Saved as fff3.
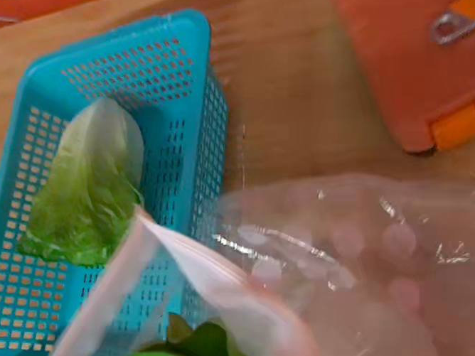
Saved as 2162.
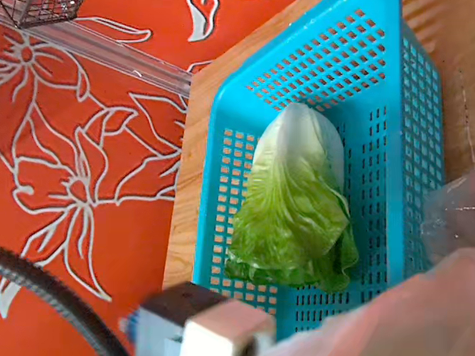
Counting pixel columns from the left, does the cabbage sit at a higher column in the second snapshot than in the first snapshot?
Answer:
yes
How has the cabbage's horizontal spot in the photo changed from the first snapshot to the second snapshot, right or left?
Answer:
right
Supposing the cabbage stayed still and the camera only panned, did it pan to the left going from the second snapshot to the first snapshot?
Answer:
no
